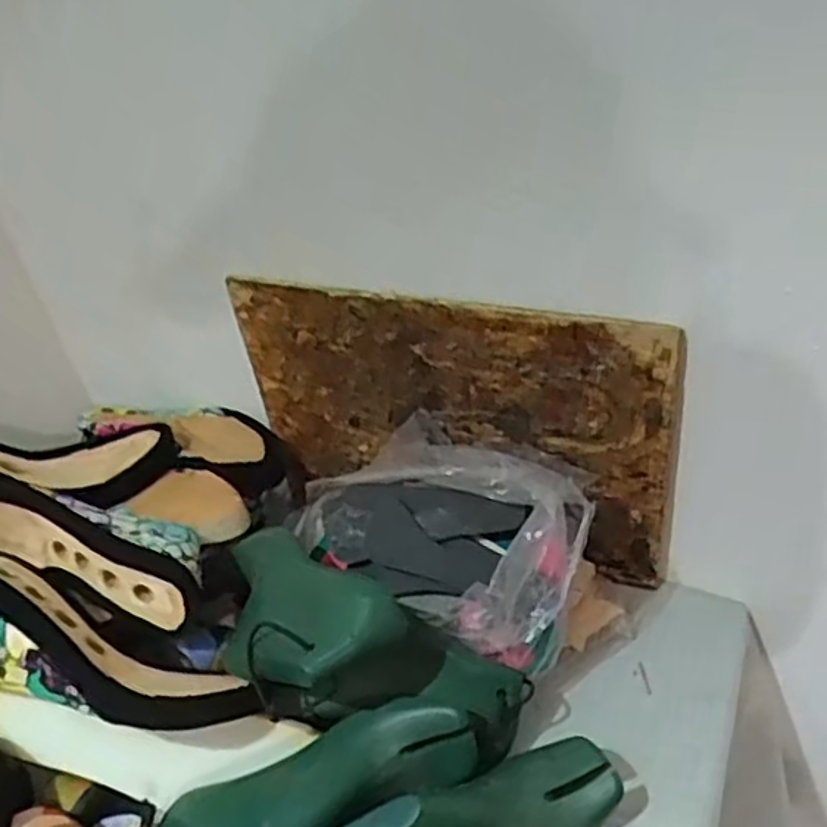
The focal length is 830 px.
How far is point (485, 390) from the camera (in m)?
0.683
